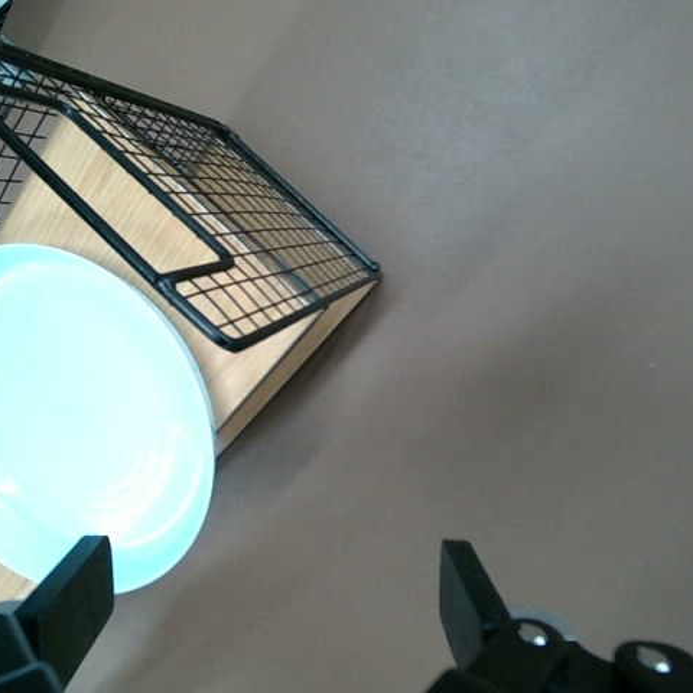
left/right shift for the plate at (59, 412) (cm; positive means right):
-12.8
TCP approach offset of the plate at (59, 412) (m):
0.141
